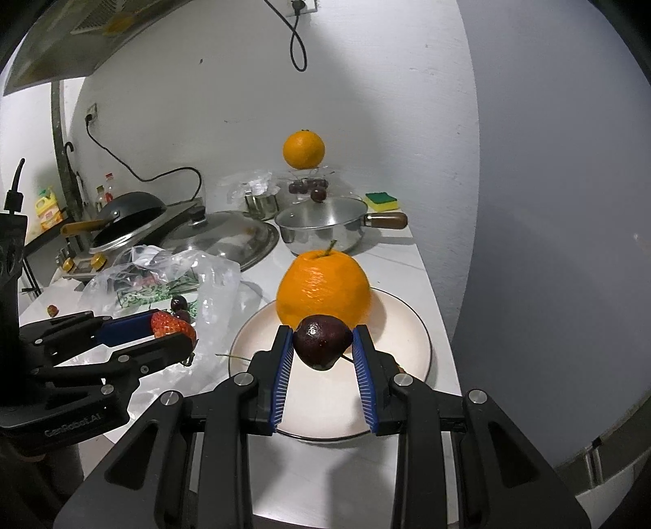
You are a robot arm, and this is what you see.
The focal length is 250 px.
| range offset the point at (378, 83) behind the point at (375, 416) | 445 millimetres |
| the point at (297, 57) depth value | 497 millimetres |
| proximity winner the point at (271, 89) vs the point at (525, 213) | the point at (525, 213) |
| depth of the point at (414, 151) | 591 millimetres |
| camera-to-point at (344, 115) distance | 574 millimetres |
